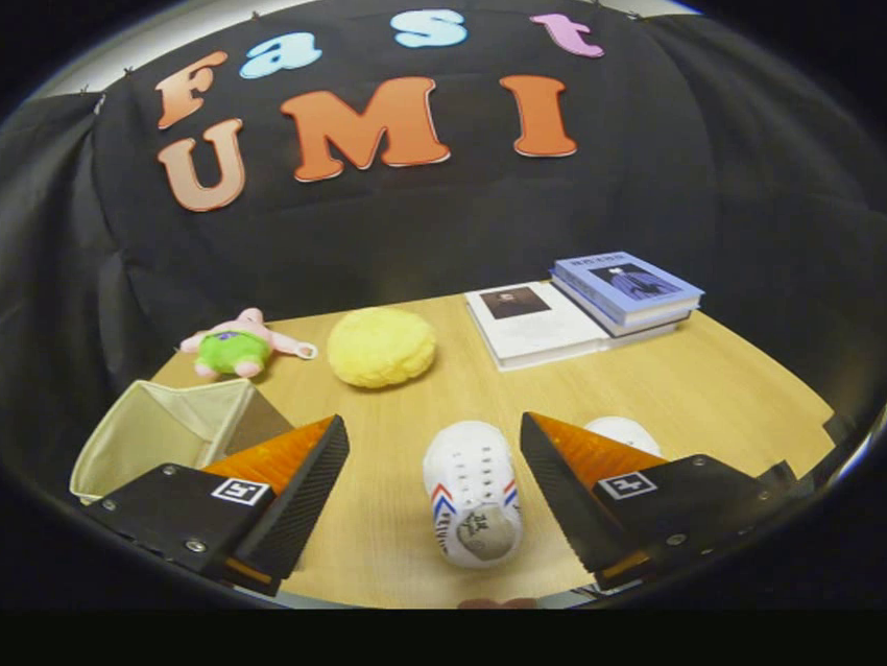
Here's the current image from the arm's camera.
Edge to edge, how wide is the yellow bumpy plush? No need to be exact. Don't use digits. Fifteen centimetres
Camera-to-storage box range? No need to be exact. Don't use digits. Thirty-five centimetres
